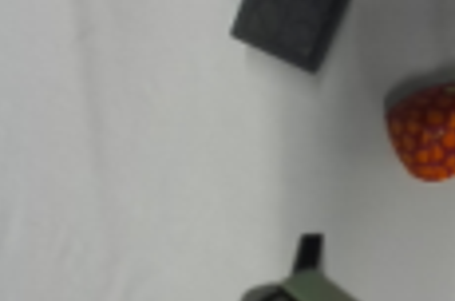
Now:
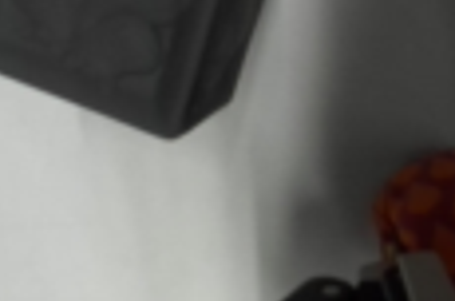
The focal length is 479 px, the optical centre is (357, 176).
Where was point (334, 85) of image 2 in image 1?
[373, 55]
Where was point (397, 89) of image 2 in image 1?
[404, 59]
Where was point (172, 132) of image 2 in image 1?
[314, 70]
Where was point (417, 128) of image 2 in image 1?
[412, 79]
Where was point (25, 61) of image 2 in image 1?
[259, 38]
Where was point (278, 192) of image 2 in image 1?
[341, 109]
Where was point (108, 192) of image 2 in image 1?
[255, 105]
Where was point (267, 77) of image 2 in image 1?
[340, 50]
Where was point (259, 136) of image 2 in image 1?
[334, 80]
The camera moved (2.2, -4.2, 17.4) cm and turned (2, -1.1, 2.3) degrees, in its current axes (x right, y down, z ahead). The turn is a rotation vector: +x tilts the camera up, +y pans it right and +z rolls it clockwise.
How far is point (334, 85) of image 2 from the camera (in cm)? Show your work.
In image 1: (373, 55)
Lens distortion: small
With the camera's turn undone = (373, 55) rotated by (-2, 1.1, -2.3) degrees = (378, 72)
Shift in x = 378 - 334 = 44 px
Pixels from centre = 378 - 357 = 21 px
Depth = (focal length × move right - pixels from centre × move ahead) / shift = (479 × 2.2 - 21 × 17.4) / 44 = (1053.8 - 365.4) / 44 = 688.4 / 44 = 15.6 cm
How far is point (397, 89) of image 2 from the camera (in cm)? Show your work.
In image 1: (404, 59)
Lens distortion: small
With the camera's turn undone = (404, 59) rotated by (-2, 1.1, -2.3) degrees = (409, 74)
Shift in y = 74 - 89 = -15 px
Pixels from centre = 74 - 176 = -102 px
Depth = (focal length × move down - pixels from centre × move ahead) / shift = (479 × (-4.2) - (-102) × 17.4) / (-15) = (-2011.8 - (-1774.8)) / (-15) = -237 / (-15) = 15.8 cm
